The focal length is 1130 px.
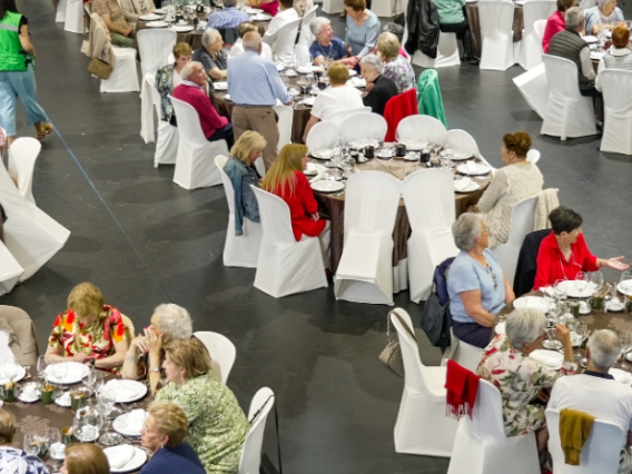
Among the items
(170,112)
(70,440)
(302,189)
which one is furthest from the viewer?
(170,112)

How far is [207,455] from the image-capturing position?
194 inches

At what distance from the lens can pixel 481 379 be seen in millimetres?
5268

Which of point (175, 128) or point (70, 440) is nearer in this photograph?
point (70, 440)

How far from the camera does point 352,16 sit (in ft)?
35.3

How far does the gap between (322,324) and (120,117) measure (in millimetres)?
4977

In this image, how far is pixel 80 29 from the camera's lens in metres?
14.8

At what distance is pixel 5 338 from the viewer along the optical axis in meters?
5.78

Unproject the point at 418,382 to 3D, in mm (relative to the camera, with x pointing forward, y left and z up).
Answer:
(5841, -533, -752)

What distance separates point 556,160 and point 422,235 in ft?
10.7

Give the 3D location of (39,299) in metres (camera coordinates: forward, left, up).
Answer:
(7.80, 1.93, -0.44)

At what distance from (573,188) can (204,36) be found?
352 centimetres

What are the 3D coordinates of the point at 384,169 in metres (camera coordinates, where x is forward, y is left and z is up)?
(7.99, -0.48, 0.48)

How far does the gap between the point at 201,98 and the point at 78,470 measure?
5312 millimetres

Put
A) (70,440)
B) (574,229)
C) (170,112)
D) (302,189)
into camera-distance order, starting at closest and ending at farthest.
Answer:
(70,440)
(574,229)
(302,189)
(170,112)

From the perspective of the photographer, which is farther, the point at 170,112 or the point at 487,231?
the point at 170,112

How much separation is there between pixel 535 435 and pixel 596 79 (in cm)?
552

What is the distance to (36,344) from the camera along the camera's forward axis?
580 centimetres

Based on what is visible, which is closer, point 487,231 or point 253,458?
point 253,458

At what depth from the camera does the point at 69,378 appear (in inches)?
210

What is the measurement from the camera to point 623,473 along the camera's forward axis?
518 cm

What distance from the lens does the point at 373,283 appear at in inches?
297

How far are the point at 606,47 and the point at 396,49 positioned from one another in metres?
2.61
